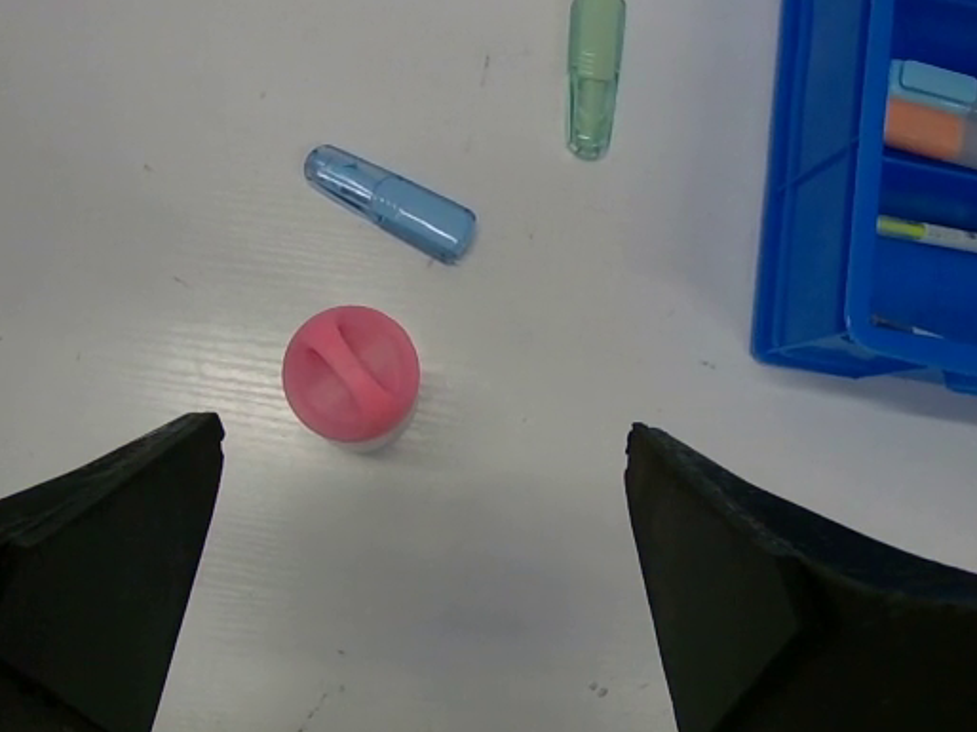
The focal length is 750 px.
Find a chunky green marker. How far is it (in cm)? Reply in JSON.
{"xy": [597, 12], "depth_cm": 36.8}
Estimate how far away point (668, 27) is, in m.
0.38
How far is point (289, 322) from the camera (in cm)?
34.5
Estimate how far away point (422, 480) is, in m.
0.34
